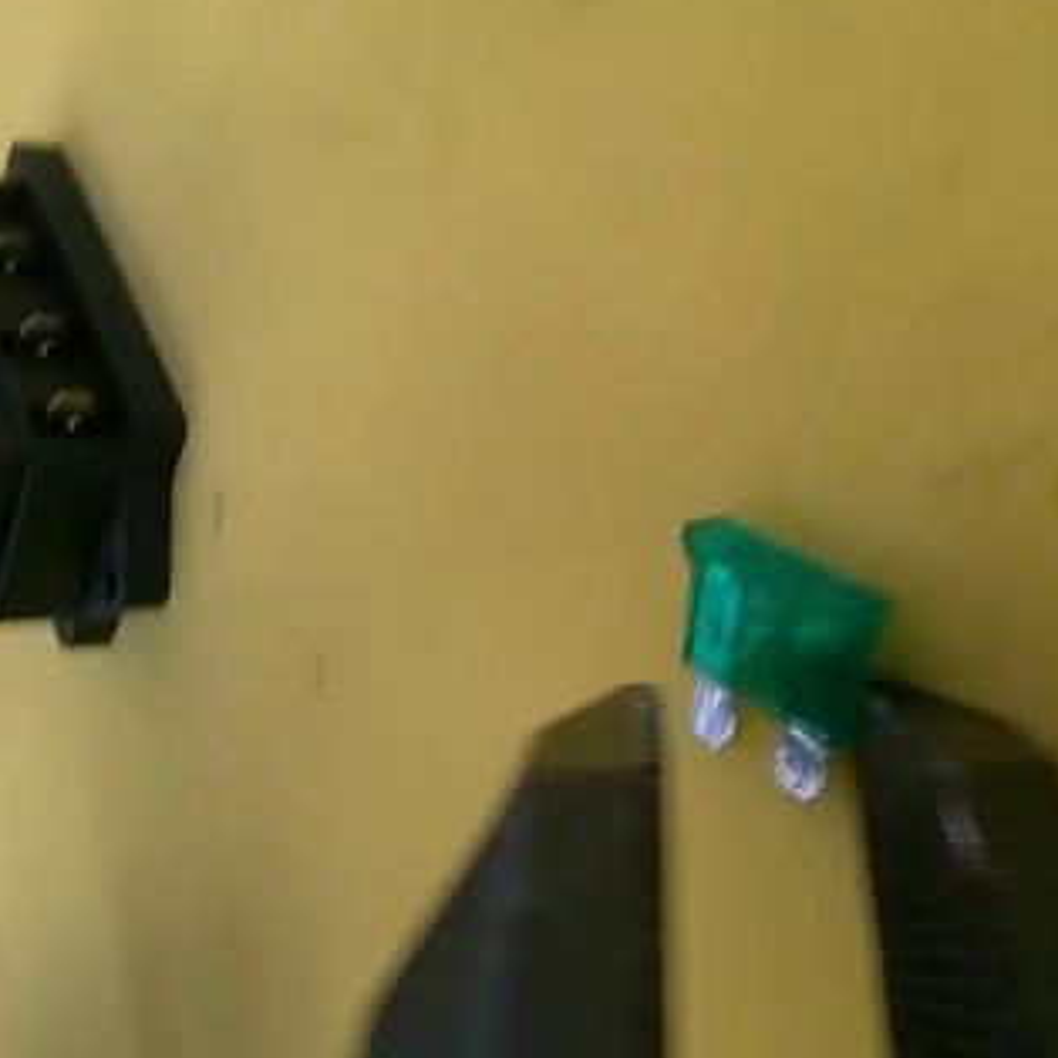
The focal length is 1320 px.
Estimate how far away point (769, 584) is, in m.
0.098
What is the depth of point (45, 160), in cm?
20.1
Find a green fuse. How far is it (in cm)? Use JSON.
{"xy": [773, 614], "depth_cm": 9.7}
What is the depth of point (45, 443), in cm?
17.6
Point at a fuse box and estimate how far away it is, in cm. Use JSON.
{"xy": [5, 392], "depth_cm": 17.8}
